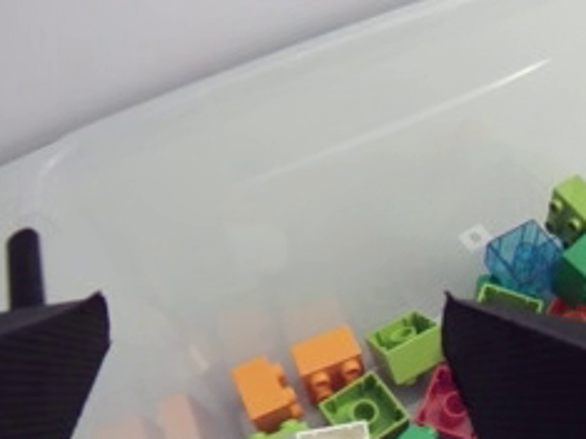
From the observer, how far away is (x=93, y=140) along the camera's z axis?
0.175 m

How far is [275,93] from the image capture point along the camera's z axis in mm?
189

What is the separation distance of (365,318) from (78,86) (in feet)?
1.092

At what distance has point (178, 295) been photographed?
22.4 centimetres

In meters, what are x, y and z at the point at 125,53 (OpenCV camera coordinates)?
(-0.145, -0.143, 0.461)

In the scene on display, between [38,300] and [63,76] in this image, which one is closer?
[38,300]

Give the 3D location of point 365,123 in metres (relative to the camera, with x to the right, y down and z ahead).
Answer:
(0.027, -0.036, 0.209)

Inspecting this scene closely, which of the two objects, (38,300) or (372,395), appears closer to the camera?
(38,300)

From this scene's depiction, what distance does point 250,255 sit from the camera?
0.742 ft

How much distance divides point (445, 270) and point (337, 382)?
0.258ft

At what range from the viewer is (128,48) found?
0.459 meters

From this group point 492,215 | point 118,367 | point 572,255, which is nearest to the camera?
point 118,367

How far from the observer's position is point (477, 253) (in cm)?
28.7

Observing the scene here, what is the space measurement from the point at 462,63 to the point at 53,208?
159 mm

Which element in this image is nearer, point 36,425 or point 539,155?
point 36,425

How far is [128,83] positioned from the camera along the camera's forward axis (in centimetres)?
48.3

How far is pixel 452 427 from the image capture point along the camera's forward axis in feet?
0.807

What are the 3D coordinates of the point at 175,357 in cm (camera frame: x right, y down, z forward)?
(-4.8, 5.8, 22.8)

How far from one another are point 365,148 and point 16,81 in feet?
1.165

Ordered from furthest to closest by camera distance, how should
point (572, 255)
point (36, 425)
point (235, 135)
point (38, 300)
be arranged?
point (572, 255) → point (235, 135) → point (38, 300) → point (36, 425)

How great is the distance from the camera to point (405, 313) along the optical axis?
0.293 meters

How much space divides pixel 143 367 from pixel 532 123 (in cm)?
19.7

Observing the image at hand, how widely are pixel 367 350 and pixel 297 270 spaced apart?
84 millimetres
